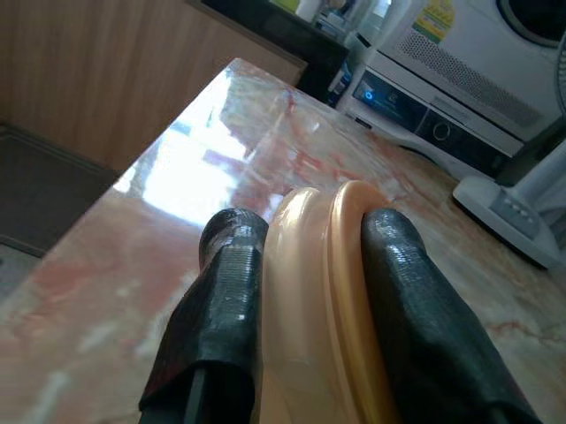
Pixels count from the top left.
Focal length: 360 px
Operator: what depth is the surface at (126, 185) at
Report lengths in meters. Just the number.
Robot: 0.294
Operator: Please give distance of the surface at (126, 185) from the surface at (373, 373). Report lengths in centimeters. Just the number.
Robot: 27.8
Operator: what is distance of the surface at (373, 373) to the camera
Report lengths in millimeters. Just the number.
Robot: 63
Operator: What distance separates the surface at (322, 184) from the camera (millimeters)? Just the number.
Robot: 483
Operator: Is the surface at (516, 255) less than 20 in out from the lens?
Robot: nope
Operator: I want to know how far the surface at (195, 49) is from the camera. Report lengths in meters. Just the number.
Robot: 1.068
